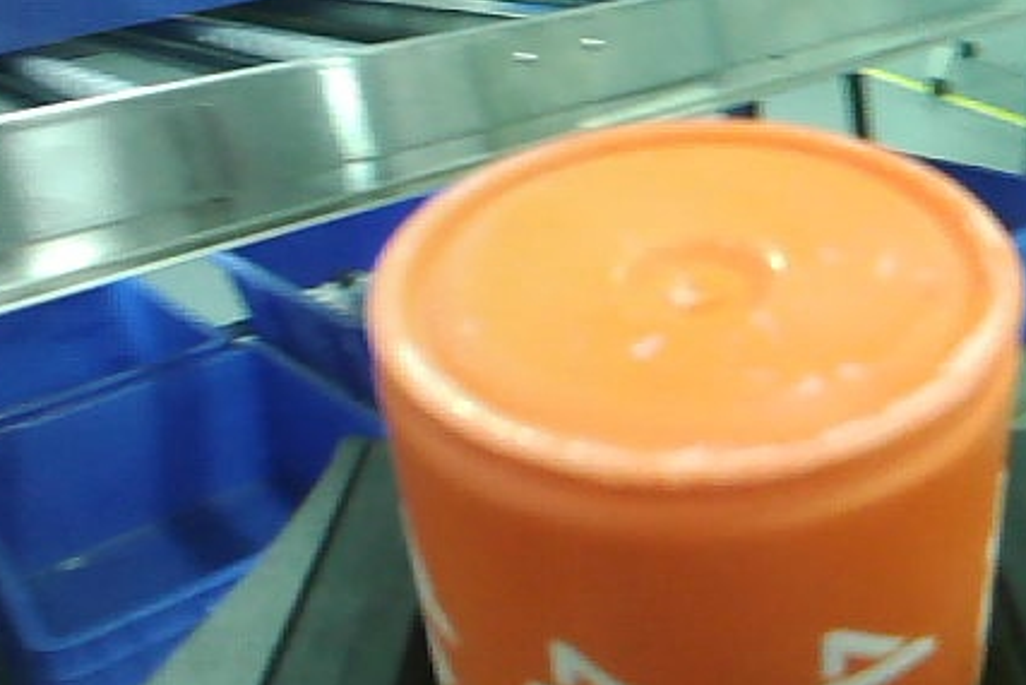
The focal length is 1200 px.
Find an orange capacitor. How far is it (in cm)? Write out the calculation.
Position in the image: (695, 376)
Edge pixels: (395, 461), (1007, 461)
Apparent span = 1007 - 395 = 612 px
Physical span ≈ 4.1 cm
Depth = focal length * physical span / apparent span = 1200 * 4.1 / 612 = 8.0 cm
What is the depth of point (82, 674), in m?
1.105
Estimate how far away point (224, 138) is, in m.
0.731
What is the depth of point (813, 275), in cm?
8.4
